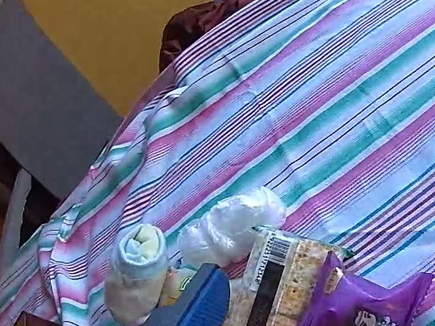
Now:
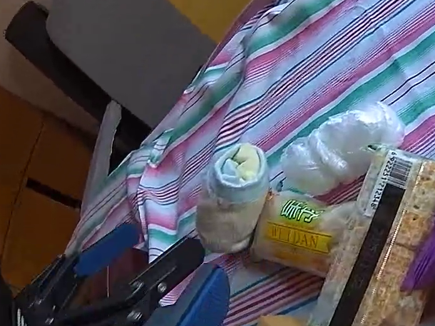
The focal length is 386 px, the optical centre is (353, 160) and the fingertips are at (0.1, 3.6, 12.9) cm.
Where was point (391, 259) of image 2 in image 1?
out of view
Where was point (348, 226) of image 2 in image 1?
[237, 299]
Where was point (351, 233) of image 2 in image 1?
[239, 306]
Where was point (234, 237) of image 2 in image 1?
[139, 312]
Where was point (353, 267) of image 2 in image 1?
out of view
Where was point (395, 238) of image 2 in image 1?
[278, 309]
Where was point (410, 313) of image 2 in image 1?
out of view
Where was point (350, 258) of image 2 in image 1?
out of view
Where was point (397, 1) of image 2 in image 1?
[284, 87]
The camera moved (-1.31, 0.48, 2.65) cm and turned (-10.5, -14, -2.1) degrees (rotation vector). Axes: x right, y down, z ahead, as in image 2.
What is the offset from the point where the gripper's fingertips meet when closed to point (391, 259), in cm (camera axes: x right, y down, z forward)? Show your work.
In image 1: out of view, so can't triangulate
Depth by eye: about 17.9 cm
Right of the camera = (x - centre x) * depth / focal length = (391 - 353) * 17.9 / 386 = 1.8 cm
Down from the camera = (y - centre y) * depth / focal length = (259 - 160) * 17.9 / 386 = 4.6 cm
From the fingertips = (right, down, depth) - fingertips = (1.8, 4.6, 17.9) - (0.1, 3.6, 12.9) = (1.7, 1.0, 5.0) cm
Would the fingertips close on that exact spot? no
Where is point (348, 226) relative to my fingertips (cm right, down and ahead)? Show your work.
In image 1: (237, 299)
Lens distortion: too large to triangulate
Depth by eye: about 19.1 cm
Right of the camera = (x - centre x) * depth / focal length = (348 - 353) * 19.1 / 386 = -0.2 cm
Down from the camera = (y - centre y) * depth / focal length = (226 - 160) * 19.1 / 386 = 3.3 cm
From the fingertips = (right, down, depth) - fingertips = (-0.2, 3.3, 19.1) - (0.1, 3.6, 12.9) = (-0.3, -0.3, 6.2) cm
Would the fingertips close on that exact spot? no
